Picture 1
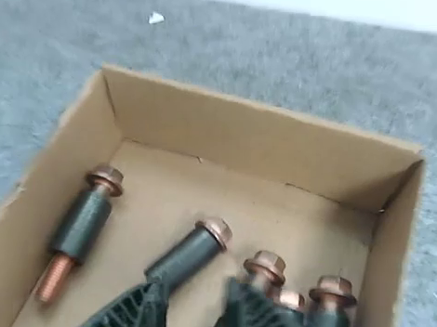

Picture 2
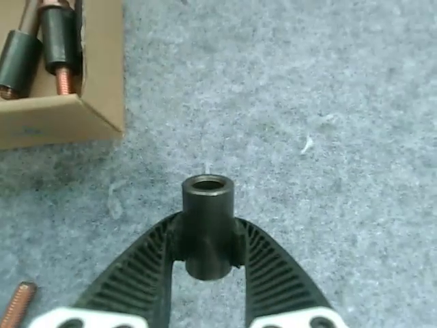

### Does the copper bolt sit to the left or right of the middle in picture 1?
Left.

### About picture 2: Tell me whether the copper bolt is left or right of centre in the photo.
Left.

